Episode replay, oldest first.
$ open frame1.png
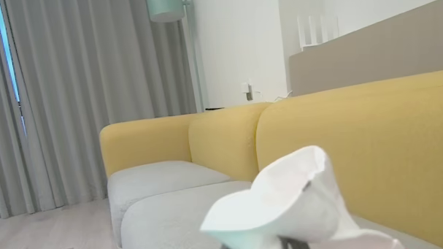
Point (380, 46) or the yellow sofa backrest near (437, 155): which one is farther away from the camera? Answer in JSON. {"estimate": "point (380, 46)"}
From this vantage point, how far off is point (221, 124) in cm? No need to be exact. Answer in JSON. {"estimate_cm": 194}
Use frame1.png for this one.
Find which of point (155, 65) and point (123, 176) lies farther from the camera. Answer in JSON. {"estimate": "point (155, 65)"}
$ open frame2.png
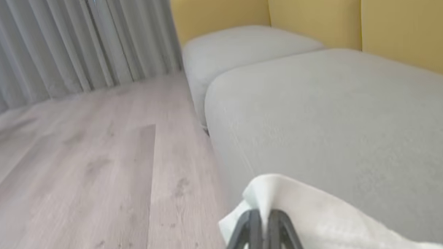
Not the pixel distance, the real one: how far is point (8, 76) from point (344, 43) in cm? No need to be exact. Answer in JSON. {"estimate_cm": 281}
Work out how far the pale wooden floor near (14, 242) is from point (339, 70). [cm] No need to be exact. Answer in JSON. {"estimate_cm": 115}
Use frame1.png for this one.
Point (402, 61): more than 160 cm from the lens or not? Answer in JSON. {"estimate": false}
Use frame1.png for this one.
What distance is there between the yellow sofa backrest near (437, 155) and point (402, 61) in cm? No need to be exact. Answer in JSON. {"estimate_cm": 56}
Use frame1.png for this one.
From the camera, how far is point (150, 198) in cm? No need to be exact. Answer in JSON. {"estimate_cm": 137}
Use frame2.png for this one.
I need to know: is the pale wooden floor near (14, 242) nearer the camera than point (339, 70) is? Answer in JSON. {"estimate": false}
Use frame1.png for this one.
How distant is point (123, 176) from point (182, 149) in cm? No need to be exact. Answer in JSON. {"estimate_cm": 60}
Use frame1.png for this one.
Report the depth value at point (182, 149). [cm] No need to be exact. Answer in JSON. {"estimate_cm": 265}
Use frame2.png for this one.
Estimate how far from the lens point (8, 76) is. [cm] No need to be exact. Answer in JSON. {"estimate_cm": 317}
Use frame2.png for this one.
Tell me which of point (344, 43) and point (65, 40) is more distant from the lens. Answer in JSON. {"estimate": "point (65, 40)"}
